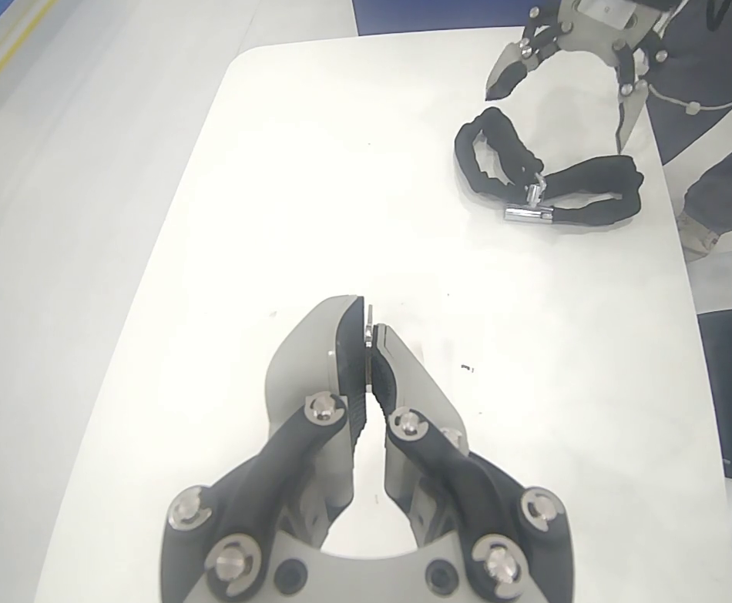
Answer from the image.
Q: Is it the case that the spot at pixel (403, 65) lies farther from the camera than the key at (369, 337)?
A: Yes.
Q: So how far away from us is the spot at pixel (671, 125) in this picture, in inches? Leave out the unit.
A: 32.8
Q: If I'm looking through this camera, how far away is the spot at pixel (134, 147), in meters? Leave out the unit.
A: 1.638
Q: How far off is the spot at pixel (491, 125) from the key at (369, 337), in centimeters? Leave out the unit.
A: 39.0
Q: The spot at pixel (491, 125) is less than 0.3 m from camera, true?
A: No.
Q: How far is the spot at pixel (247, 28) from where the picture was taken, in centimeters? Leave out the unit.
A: 190.4
